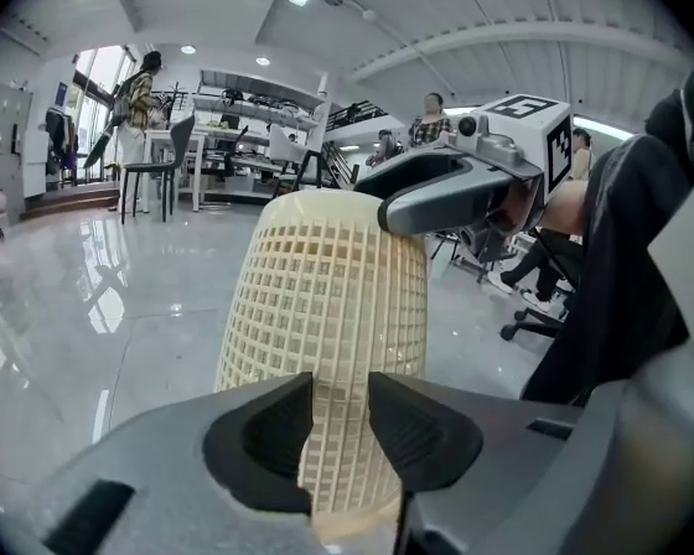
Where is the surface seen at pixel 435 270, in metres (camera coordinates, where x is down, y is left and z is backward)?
(-0.056, -0.700, -1.409)

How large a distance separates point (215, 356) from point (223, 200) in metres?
2.949

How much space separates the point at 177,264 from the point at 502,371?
122.0 centimetres

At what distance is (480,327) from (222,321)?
934mm

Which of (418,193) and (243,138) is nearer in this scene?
(418,193)

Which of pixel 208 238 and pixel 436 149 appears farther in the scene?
pixel 208 238

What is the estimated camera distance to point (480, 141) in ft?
0.389

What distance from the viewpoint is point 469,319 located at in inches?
29.45

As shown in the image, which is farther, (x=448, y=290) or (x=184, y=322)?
(x=448, y=290)

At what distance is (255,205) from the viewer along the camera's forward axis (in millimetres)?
2644

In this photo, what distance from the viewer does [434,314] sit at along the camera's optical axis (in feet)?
2.342

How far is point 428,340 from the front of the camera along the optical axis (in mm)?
538

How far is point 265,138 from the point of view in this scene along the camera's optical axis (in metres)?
2.135

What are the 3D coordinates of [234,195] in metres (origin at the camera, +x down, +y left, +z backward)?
(-1.235, 1.648, -2.388)

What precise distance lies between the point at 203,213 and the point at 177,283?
1.434 meters

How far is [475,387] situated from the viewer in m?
0.389

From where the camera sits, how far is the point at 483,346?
57.0cm

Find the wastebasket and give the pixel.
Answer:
(329, 302)
